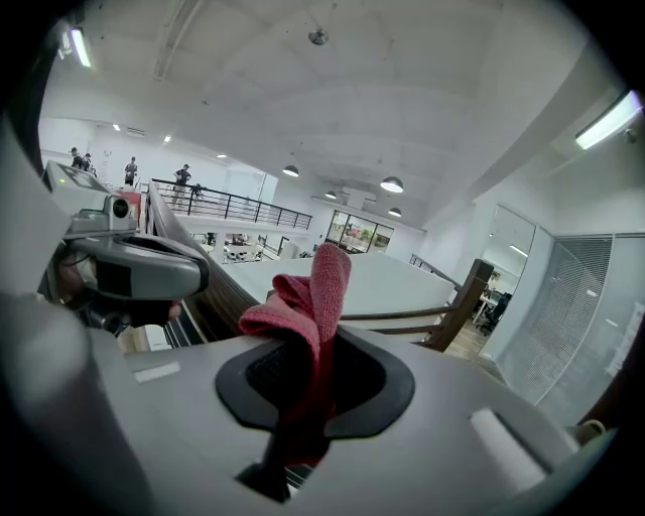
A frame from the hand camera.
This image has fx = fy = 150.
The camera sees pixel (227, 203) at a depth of 4.54 m.
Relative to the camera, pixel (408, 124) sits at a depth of 2.21 m.
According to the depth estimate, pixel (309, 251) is 8.39 m from the camera.
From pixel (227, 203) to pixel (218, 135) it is 2.15 m.
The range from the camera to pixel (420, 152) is 2.81 m.
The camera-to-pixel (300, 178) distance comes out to 6.22 m.
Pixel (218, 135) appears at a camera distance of 3.07 m.
